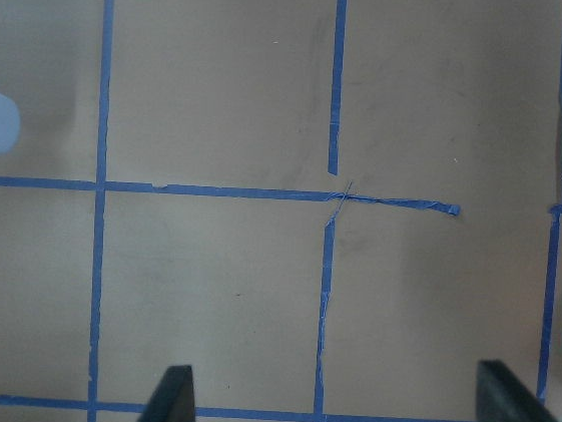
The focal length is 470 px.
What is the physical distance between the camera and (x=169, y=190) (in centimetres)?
50.1

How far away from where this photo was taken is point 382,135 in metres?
0.488

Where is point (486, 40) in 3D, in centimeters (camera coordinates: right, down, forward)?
(21.5, -17.9, 47.8)

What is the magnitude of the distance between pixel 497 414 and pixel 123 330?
0.452m

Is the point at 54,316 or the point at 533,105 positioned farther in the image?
the point at 54,316

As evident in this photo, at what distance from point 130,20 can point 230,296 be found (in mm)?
311

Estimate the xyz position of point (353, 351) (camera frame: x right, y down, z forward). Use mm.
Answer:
(78, 151, 501)

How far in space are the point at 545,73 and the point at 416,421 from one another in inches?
15.60

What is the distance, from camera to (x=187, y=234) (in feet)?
1.648

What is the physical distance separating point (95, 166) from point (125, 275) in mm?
120

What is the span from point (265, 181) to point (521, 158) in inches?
10.71

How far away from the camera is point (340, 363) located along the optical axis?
1.649 ft

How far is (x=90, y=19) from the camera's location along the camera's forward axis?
19.47 inches

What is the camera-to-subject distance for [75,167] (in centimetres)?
50.3

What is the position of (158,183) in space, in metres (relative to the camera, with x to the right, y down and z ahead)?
(-0.130, -0.029, 0.501)

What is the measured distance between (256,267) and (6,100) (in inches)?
12.10

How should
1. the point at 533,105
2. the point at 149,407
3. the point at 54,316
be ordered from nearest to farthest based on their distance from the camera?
1. the point at 149,407
2. the point at 533,105
3. the point at 54,316

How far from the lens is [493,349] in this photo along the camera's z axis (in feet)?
1.625

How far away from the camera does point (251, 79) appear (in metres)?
0.491

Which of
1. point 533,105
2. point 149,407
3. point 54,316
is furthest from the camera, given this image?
point 54,316

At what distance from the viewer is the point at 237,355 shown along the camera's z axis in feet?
1.663

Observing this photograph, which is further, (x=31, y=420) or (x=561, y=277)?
(x=31, y=420)
